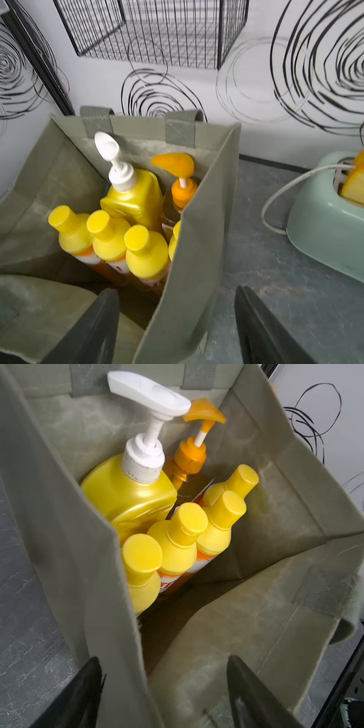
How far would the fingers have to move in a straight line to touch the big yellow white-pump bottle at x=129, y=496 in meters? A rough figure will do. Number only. 0.13
